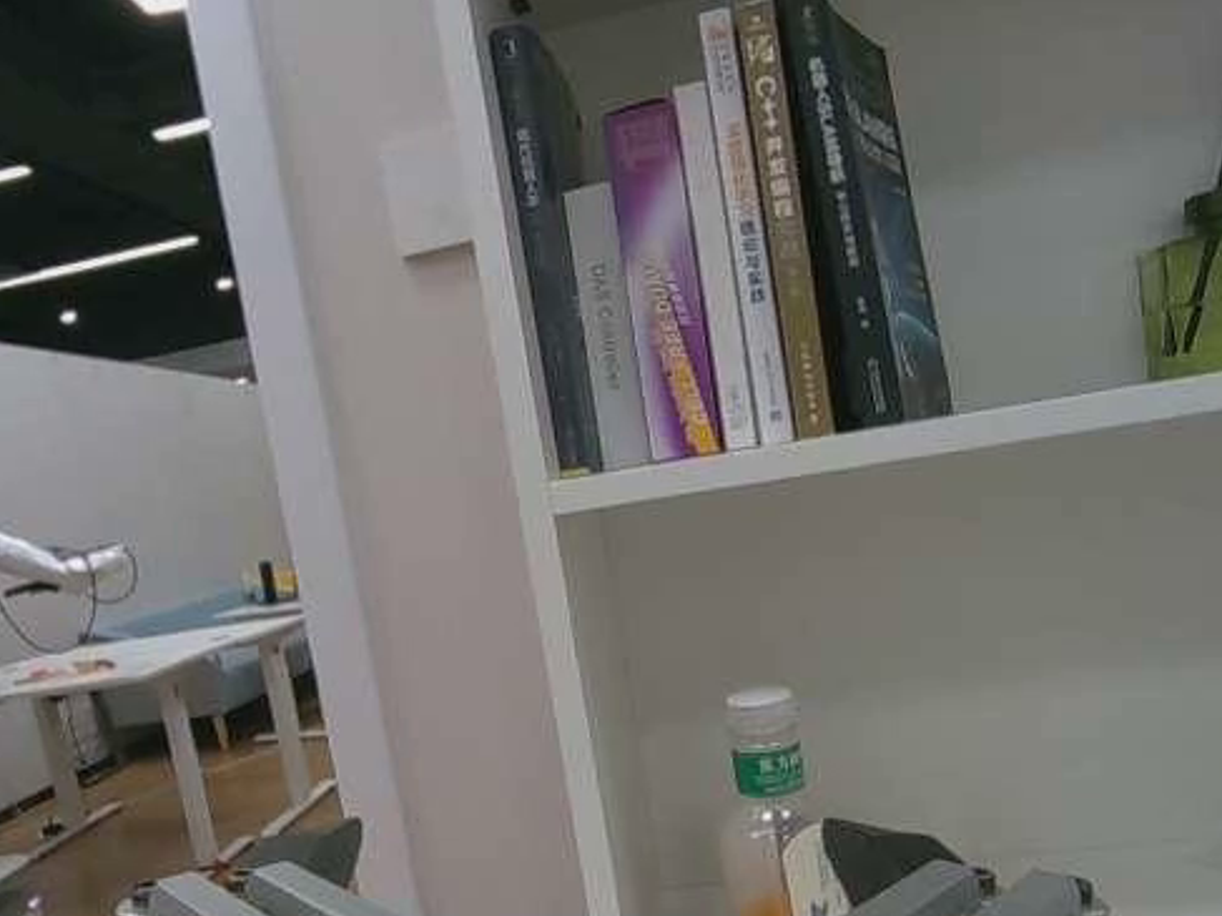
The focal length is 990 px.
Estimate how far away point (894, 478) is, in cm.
73.6
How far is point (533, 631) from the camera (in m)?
0.81
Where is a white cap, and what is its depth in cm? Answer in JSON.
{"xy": [766, 711], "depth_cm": 56.8}
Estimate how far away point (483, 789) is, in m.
0.84
